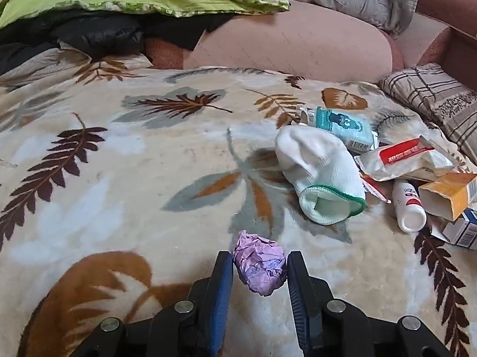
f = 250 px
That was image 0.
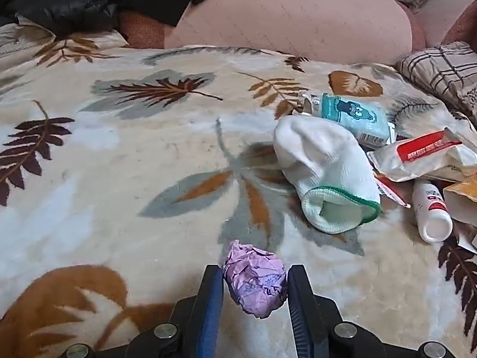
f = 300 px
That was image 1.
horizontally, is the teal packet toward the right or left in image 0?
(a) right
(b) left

a

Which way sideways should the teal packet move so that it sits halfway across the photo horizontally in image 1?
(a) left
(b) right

a

